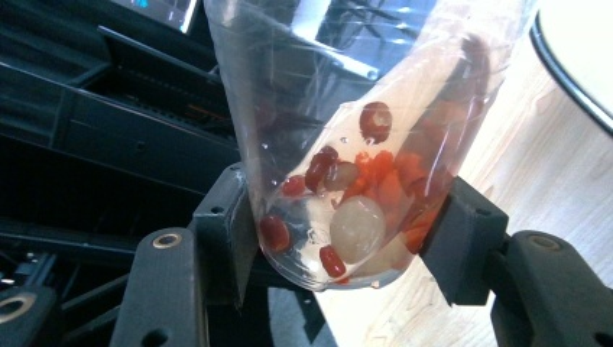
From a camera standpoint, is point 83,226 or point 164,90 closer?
point 83,226

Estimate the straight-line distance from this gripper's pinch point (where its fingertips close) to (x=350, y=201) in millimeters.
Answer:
38

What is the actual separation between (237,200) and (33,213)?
4.487ft

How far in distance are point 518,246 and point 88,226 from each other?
145.5 centimetres

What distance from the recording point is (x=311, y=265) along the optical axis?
8.7cm

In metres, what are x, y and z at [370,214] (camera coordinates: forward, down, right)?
(0.075, 0.010, 0.016)

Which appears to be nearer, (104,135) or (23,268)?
(23,268)

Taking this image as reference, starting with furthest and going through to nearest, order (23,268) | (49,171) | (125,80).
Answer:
1. (125,80)
2. (49,171)
3. (23,268)

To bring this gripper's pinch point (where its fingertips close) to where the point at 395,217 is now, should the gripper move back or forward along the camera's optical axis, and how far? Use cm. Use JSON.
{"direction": "back", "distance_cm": 3.6}

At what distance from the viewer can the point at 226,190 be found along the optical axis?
0.286ft

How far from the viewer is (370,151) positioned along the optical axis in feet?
0.221

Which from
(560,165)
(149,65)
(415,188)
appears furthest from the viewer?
(149,65)

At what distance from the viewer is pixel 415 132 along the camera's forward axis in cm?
6.5

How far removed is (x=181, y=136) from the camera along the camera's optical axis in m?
1.225

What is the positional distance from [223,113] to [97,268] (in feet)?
3.417

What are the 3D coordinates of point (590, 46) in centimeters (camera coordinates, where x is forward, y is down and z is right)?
(22.0, -8.9, 20.2)

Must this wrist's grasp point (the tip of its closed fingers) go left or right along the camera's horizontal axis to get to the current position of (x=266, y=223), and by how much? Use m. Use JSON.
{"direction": "left", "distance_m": 0.021}

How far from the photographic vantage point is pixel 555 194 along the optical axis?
0.212m

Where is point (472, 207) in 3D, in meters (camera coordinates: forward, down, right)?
(0.076, 0.008, 0.041)

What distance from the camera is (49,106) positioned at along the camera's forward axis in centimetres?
161.0

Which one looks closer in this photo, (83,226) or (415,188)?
(415,188)

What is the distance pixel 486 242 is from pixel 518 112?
0.227 m

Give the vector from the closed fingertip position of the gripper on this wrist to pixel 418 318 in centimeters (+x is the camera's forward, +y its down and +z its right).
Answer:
(16.2, 12.2, 9.0)

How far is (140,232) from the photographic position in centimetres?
130.6

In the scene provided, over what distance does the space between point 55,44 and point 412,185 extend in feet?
6.714

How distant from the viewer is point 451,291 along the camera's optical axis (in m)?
0.082
